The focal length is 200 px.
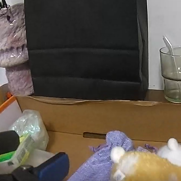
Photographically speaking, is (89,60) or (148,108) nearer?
(148,108)

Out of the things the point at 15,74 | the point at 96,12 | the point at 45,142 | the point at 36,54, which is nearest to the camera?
the point at 45,142

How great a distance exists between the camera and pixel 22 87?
52.6 centimetres

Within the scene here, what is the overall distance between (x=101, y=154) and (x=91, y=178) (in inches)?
1.76

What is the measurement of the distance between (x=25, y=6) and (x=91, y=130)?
302mm

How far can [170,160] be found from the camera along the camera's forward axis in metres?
0.196

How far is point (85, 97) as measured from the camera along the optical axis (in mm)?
434

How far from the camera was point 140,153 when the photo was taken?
0.527 ft

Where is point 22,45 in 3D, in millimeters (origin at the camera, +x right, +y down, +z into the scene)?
(-172, -111, 474)

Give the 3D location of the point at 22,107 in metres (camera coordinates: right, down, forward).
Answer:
(-0.132, 0.031, 0.375)

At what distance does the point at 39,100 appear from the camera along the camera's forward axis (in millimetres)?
350

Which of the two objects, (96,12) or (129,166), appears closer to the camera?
(129,166)

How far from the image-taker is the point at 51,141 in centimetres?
34.7

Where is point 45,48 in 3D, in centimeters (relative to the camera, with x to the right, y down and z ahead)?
(-10.1, -9.1, 42.7)

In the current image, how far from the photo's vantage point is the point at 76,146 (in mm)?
326

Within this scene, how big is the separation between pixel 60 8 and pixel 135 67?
18.9 centimetres

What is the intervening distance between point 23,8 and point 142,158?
1.457 ft

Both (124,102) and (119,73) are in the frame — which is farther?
(119,73)

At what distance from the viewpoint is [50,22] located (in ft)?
1.309

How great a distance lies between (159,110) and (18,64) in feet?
1.234

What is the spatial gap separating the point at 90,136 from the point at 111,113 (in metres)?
0.062

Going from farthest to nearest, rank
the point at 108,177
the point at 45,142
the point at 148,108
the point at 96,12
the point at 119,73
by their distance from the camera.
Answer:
the point at 119,73
the point at 96,12
the point at 45,142
the point at 148,108
the point at 108,177

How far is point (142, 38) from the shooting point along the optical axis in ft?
1.188
